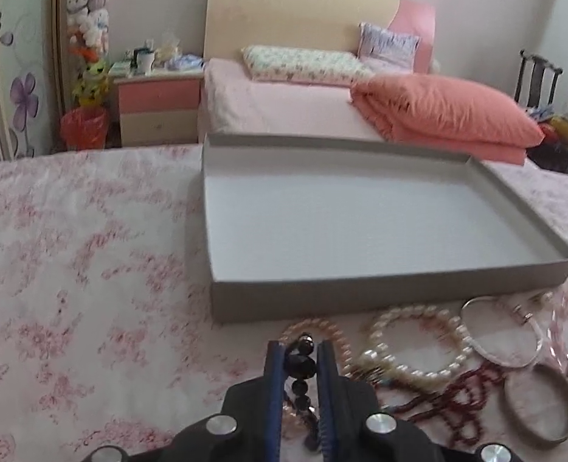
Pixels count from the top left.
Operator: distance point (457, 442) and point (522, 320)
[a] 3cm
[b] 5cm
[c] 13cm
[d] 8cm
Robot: c
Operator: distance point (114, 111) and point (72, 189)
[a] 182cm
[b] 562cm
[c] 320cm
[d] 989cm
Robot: a
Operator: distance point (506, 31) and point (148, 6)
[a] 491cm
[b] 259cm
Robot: b
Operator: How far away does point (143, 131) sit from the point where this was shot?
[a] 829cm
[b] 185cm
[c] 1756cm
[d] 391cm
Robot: b
